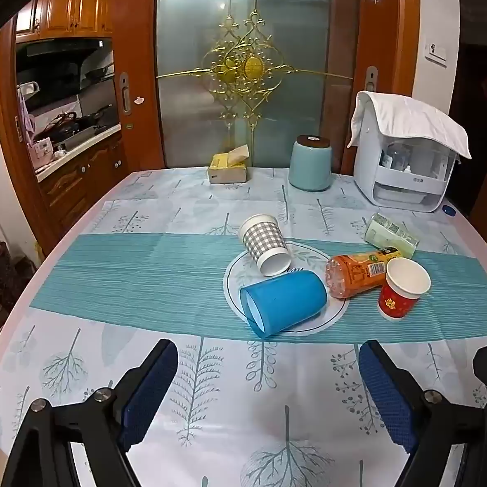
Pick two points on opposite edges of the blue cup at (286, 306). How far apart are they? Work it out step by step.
Actual size ≈ 6.5 cm
Endpoints: (274, 277), (294, 325)
Size in pixels = √((294 − 274)² + (325 − 277)²) = 52 px
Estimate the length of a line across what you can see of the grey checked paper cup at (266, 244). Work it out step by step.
Actual size ≈ 5.8 cm
Endpoints: (248, 252), (282, 238)
Size in pixels = √((282 − 248)² + (252 − 238)²) = 37 px
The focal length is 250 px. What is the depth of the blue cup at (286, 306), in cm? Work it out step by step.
Depth = focal length × actual size ÷ size in pixels = 250 × 6.5 ÷ 52 = 31.2 cm
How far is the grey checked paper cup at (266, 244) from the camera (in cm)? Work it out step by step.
Depth = focal length × actual size ÷ size in pixels = 250 × 5.8 ÷ 37 = 39.2 cm
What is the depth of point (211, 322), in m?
0.34
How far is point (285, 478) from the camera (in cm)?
19.9
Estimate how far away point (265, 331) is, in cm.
30.0
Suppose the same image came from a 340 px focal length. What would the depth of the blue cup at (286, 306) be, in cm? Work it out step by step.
Depth = focal length × actual size ÷ size in pixels = 340 × 6.5 ÷ 52 = 42.5 cm
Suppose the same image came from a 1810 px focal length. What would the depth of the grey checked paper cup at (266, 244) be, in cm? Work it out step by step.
Depth = focal length × actual size ÷ size in pixels = 1810 × 5.8 ÷ 37 = 283.7 cm
